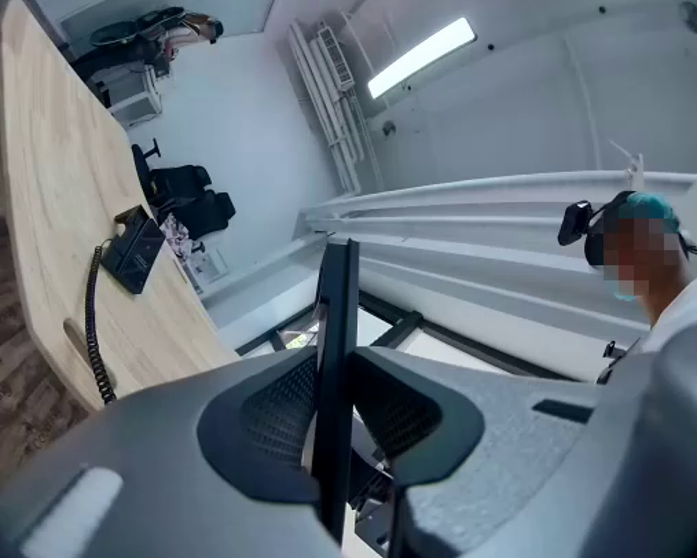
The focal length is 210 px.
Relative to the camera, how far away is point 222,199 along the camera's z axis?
2.147 m

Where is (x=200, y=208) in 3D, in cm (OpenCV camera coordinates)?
(-172.6, -77.8, 198.9)

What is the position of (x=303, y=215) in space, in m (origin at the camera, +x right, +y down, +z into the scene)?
(-0.666, -0.931, 2.890)

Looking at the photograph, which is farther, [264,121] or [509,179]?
[264,121]

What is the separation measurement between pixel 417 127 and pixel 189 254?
9.680ft

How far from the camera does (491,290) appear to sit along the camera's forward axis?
102.9 centimetres

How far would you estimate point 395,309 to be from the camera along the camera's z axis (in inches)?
63.33

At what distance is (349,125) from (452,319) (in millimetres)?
2699

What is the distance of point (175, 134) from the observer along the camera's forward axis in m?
1.664

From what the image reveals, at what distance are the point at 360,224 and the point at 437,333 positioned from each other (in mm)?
1066

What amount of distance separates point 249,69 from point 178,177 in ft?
6.114

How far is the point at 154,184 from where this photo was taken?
4.936 ft

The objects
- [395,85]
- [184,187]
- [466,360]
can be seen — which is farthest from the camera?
[184,187]

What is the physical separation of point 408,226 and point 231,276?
1.950 metres

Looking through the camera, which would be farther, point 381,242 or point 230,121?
point 230,121

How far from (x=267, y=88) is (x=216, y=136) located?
1.044 metres

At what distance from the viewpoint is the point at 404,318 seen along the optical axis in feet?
4.737

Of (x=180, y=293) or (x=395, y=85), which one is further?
(x=395, y=85)

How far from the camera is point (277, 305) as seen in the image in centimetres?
183.1

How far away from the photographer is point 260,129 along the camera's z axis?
7.266ft

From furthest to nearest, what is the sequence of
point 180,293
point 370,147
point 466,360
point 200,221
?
point 370,147 > point 200,221 > point 466,360 > point 180,293

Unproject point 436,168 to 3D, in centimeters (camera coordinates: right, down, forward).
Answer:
(104.5, -126.2, 210.8)

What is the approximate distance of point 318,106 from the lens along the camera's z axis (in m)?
2.258
